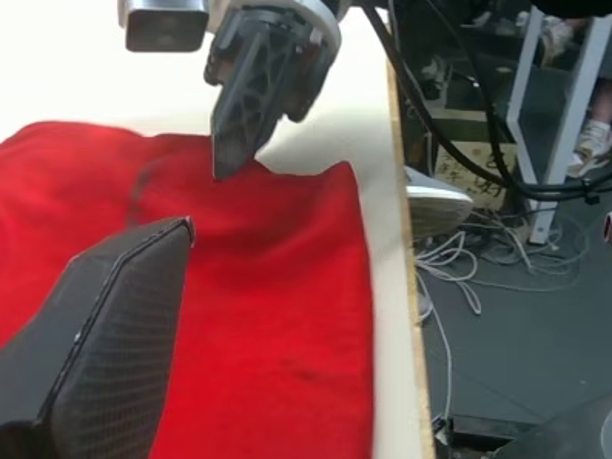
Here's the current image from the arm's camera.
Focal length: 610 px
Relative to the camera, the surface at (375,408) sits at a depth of 23 centimeters.
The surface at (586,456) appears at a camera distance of 34 centimeters.
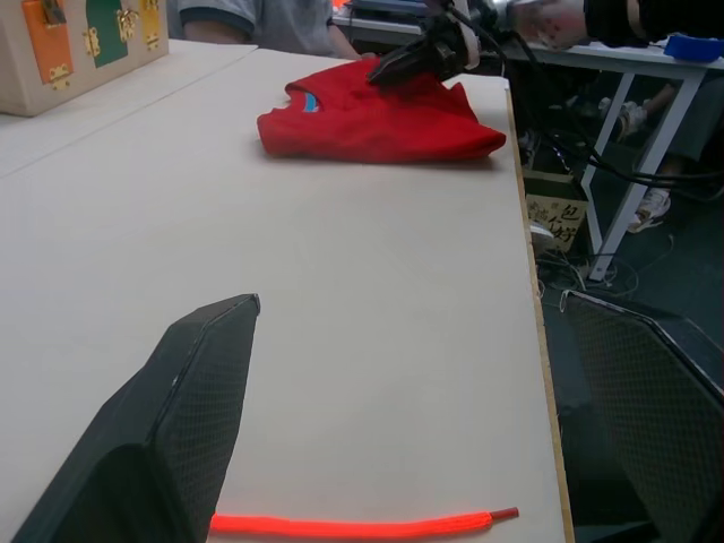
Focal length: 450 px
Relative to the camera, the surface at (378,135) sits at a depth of 40 centimeters.
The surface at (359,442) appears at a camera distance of 18 centimeters.
